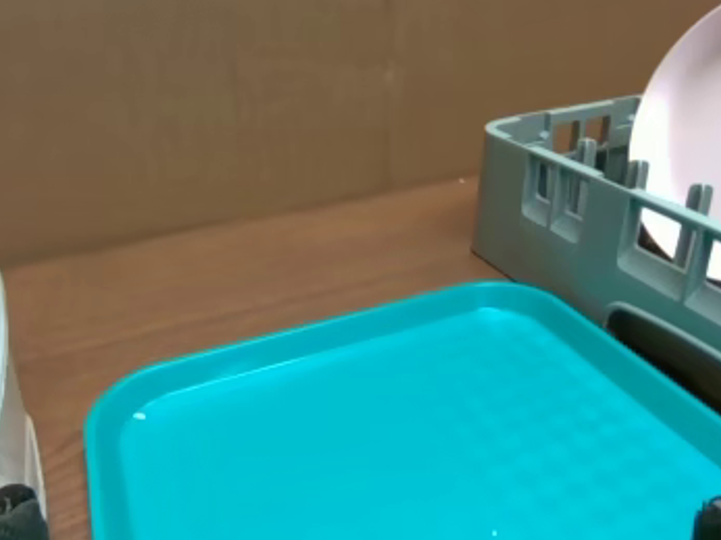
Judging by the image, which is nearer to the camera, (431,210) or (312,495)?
(312,495)

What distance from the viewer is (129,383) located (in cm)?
38.6

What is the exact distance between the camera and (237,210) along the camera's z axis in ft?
2.064

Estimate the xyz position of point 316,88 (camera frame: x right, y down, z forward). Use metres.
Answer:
(-0.039, -0.163, 0.610)

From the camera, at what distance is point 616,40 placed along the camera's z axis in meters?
0.716

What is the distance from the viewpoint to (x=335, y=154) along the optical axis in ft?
2.114

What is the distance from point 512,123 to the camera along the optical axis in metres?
0.521

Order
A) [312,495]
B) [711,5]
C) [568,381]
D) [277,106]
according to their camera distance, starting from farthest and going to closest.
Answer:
[711,5]
[277,106]
[568,381]
[312,495]

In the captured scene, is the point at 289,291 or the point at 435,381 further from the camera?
the point at 289,291

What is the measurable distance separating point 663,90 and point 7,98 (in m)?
0.489

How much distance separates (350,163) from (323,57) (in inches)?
4.05

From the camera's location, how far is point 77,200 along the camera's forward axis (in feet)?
1.876

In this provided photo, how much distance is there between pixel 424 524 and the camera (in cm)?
30.8

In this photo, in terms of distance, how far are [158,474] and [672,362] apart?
0.954 ft

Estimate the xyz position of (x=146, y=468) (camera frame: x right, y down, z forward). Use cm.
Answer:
(-11.0, 10.3, 34.7)

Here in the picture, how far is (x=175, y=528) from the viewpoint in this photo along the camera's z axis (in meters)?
0.312

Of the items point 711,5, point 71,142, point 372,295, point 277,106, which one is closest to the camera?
point 372,295

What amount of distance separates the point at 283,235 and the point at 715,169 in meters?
0.344

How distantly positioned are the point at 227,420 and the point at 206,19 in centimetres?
33.9

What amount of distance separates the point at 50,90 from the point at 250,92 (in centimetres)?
15.8

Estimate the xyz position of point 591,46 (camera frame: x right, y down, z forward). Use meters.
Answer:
(0.242, -0.234, 0.705)

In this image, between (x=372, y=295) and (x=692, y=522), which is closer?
(x=692, y=522)

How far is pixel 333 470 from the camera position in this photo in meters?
0.340
